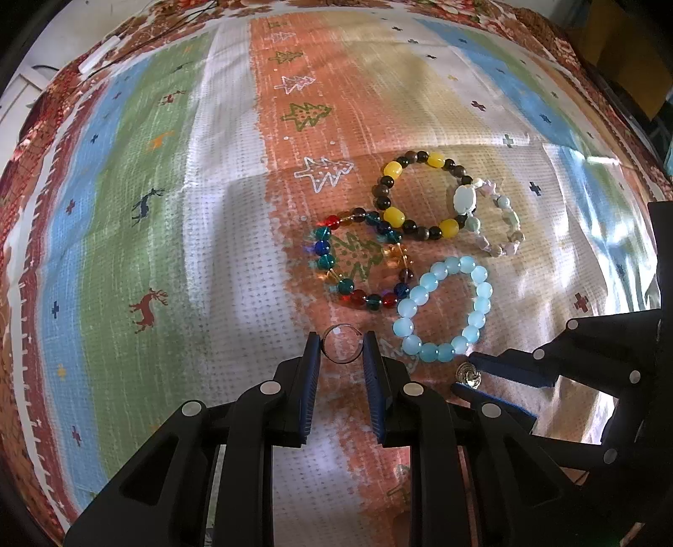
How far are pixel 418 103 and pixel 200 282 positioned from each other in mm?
246

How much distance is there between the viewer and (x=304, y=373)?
0.291 feet

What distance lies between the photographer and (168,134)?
0.179m

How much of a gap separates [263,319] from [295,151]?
12.7 centimetres

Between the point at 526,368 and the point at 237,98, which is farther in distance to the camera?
the point at 237,98

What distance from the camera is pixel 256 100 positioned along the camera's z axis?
196 mm

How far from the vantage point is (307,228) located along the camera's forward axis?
16.2 cm

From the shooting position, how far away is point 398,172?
0.174 metres

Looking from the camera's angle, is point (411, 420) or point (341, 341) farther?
point (341, 341)

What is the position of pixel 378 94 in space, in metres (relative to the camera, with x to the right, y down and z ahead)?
(0.036, -0.180, 0.205)

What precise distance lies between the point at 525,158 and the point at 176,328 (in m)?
0.339

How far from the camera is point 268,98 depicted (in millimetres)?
197

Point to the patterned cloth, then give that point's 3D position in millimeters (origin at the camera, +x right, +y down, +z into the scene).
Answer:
[160, 235], at (-130, -30, 151)

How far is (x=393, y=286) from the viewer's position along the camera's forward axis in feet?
0.511

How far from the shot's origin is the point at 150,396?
0.392 ft

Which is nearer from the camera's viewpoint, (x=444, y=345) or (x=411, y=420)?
(x=411, y=420)

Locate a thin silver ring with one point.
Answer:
[343, 343]

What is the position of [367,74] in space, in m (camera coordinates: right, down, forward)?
(0.029, -0.221, 0.216)
